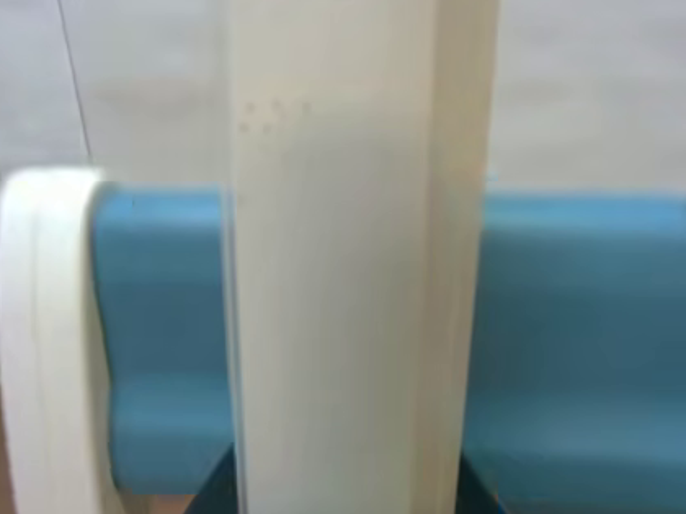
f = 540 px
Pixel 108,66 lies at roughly 36 centimeters from the camera.
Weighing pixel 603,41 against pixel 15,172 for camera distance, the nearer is pixel 603,41.
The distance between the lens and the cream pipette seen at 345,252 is 5 centimeters.
